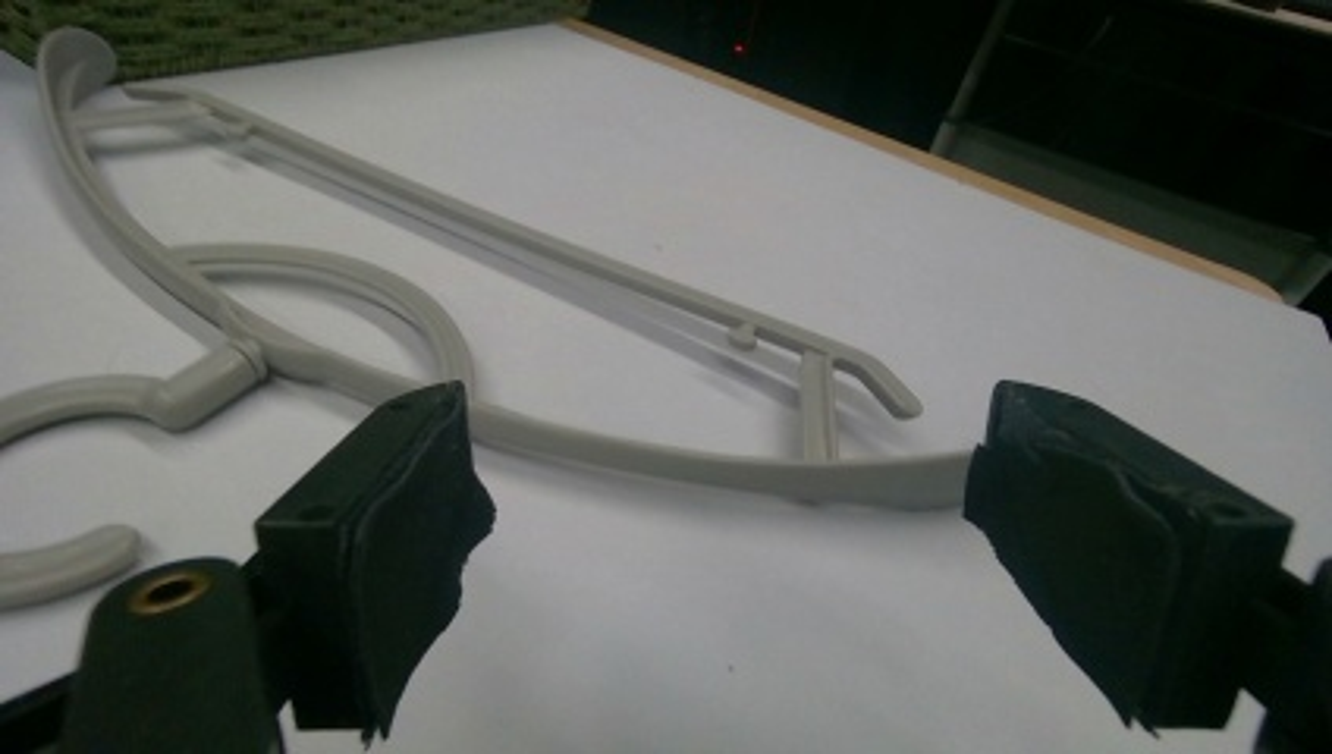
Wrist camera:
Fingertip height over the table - 0.07 m
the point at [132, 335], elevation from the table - 0.00 m
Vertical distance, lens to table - 0.14 m
